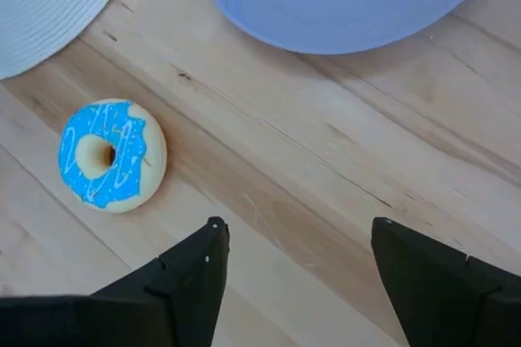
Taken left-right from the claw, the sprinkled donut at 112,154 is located 5.1 in to the left.
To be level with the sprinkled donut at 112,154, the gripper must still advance 5.1 in.
